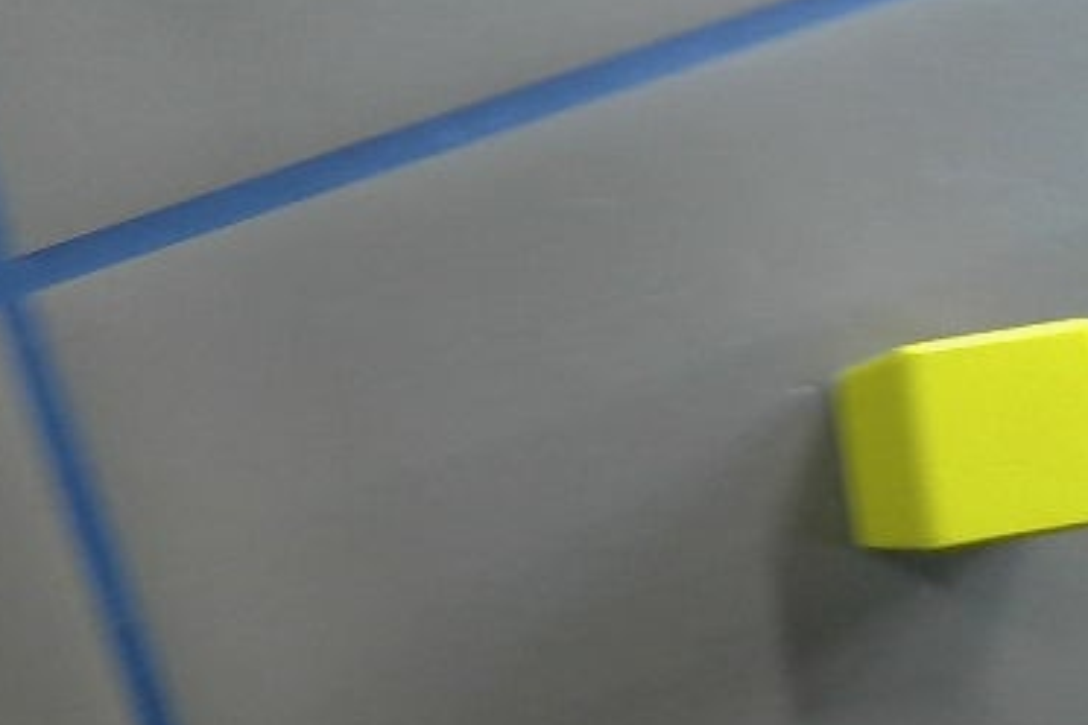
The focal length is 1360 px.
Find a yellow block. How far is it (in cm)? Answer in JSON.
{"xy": [978, 439], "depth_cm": 31.8}
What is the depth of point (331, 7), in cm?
35.6
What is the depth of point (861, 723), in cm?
36.3
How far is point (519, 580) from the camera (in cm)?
35.7
